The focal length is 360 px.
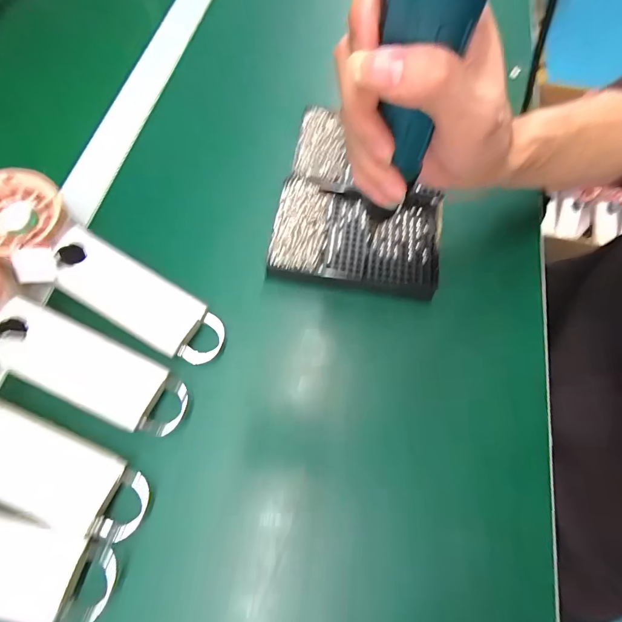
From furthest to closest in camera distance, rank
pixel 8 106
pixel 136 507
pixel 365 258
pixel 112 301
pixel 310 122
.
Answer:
pixel 8 106 > pixel 310 122 > pixel 365 258 > pixel 112 301 > pixel 136 507

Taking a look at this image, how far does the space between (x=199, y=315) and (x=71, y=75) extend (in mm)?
637

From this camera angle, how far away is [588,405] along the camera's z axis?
0.261 metres

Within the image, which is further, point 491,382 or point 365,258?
point 491,382

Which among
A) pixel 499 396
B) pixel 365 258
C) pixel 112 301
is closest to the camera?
pixel 112 301

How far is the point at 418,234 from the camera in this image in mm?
304

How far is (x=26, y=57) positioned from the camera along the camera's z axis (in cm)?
53.5

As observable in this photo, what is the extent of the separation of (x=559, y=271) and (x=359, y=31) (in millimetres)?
322

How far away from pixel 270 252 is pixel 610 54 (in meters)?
0.924

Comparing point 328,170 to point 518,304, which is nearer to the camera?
point 328,170

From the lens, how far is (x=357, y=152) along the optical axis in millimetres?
187

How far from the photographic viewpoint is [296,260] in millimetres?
282

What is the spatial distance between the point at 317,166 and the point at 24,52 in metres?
0.547

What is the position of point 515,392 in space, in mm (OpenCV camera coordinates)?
(230, 91, 401)

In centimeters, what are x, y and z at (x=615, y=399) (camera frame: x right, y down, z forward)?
(20.6, 6.0, 24.3)

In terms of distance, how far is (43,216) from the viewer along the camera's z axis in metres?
0.253

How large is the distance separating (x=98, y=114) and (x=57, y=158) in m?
0.129

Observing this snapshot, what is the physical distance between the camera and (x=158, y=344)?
9.99 inches

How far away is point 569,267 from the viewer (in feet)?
1.154

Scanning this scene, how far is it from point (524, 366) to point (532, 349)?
2.1 cm

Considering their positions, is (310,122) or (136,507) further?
(310,122)

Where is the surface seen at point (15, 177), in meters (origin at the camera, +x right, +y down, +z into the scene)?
(-0.206, -0.093, 0.250)

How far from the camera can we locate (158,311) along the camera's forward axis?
261 millimetres
